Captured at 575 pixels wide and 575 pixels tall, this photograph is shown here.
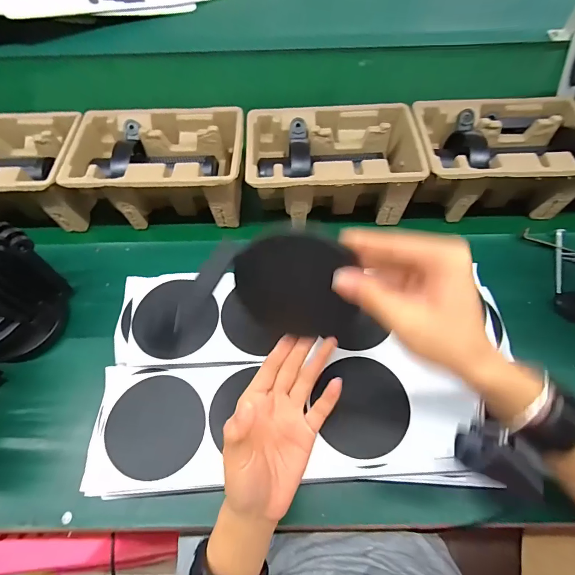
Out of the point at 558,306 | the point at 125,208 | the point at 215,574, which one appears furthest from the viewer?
the point at 125,208

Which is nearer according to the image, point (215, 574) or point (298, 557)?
point (215, 574)

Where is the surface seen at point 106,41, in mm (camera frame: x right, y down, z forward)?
(-432, -588, 861)

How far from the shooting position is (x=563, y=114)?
499mm

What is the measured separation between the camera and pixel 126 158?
47.3 cm

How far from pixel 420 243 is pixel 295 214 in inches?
11.09

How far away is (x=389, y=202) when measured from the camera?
0.486 meters

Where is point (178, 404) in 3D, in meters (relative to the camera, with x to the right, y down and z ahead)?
(-0.109, 0.117, 0.360)

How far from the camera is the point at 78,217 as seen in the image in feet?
1.695

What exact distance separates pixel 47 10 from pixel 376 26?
77.7 cm

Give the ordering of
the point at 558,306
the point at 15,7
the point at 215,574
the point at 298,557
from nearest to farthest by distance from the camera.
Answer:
the point at 215,574
the point at 298,557
the point at 558,306
the point at 15,7

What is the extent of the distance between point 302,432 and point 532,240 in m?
0.424

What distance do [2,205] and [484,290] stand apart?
69.3cm

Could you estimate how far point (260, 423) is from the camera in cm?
30.3

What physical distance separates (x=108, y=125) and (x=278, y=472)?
49.9 cm

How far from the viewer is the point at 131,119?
50.6cm

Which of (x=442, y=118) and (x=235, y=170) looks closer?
(x=235, y=170)

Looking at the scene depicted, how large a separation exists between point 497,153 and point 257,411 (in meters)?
0.431

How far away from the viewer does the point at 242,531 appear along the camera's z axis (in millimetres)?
284

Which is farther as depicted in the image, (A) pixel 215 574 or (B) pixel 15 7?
(B) pixel 15 7

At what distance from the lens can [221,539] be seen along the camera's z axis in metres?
0.289

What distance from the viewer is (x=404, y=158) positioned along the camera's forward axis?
0.506 m

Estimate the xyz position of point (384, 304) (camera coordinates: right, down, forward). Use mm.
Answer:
(66, 11, 246)
